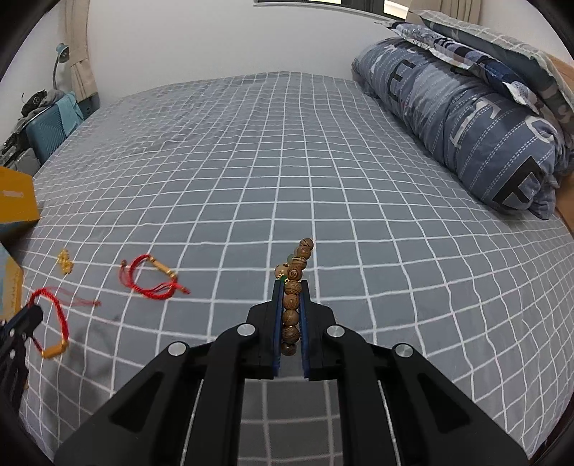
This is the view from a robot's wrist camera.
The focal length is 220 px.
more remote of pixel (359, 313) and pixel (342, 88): Pixel (342, 88).
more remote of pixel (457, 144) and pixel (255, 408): Pixel (457, 144).
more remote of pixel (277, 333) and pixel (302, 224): Pixel (302, 224).
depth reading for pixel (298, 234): 26.0cm.
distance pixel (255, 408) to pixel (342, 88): 99.0cm.
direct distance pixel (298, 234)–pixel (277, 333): 18.7cm.
